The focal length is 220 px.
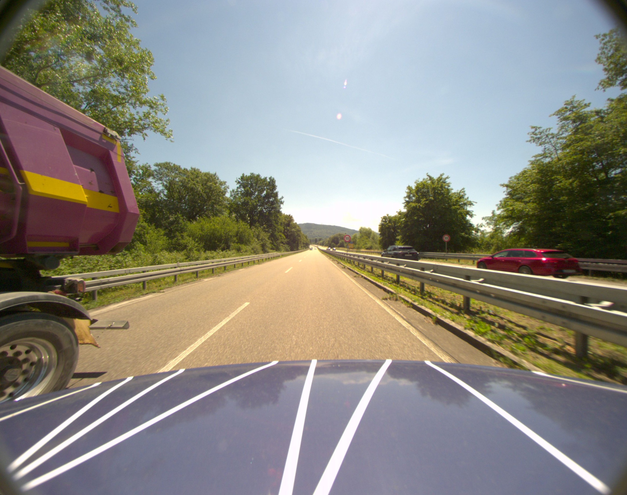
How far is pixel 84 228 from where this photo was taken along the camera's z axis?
251 cm

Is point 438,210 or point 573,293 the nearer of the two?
point 573,293

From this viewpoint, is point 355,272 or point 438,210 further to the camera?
point 438,210

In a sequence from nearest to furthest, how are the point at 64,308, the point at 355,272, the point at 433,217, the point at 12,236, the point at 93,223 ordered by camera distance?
1. the point at 12,236
2. the point at 64,308
3. the point at 93,223
4. the point at 355,272
5. the point at 433,217

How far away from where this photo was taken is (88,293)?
2495 mm

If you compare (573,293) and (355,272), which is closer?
(573,293)

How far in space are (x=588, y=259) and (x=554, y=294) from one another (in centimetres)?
182

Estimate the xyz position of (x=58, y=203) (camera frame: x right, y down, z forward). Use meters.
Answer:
(-2.56, -0.47, 2.20)

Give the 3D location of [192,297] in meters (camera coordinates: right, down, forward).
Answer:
(-4.45, 1.71, 7.99)

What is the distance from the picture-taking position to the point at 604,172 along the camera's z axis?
1216cm

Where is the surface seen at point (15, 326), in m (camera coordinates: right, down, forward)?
(-2.57, 0.66, 1.89)

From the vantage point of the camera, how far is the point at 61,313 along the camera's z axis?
2245mm

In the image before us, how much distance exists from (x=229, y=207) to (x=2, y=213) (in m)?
61.3

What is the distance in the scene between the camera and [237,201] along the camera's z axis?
54071 mm

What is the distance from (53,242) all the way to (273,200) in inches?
2521

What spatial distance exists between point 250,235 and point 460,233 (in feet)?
100

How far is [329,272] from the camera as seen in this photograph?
48.8ft

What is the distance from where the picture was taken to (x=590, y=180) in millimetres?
14666

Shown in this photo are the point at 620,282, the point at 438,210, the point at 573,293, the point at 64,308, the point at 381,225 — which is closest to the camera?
the point at 64,308

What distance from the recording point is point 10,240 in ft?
6.79

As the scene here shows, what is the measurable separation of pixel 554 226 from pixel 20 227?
2124 centimetres

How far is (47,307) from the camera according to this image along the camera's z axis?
2178 millimetres

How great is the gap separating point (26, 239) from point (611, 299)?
13542 millimetres
